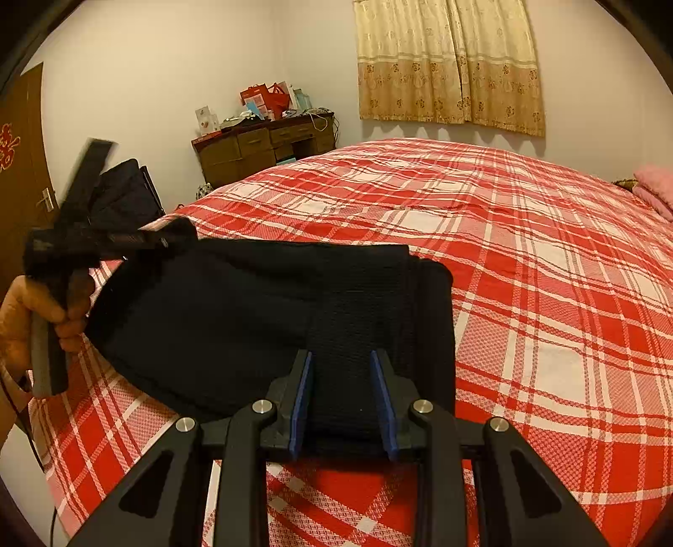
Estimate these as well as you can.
- depth reading for the spot at pixel column 405, row 404 (inches): 3.0
- far object the spot at pixel column 278, row 224 vs the spot at pixel column 373, row 361: spot at pixel column 278, row 224
- the spot at pixel column 280, row 183 camera range (inches): 14.7
